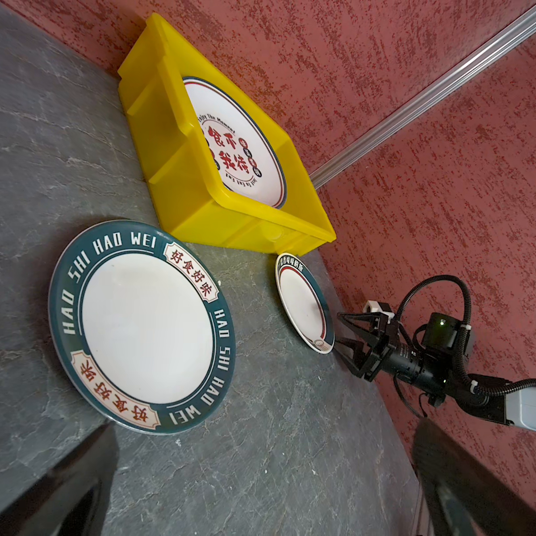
The alignment correction needed for the top plate at pixel (243, 155) in the gripper's frame is 0.033 m to the left and 0.022 m up.
Along the gripper's pointing direction, the top plate at pixel (243, 155) lies ahead of the fingertips by 0.416 m.
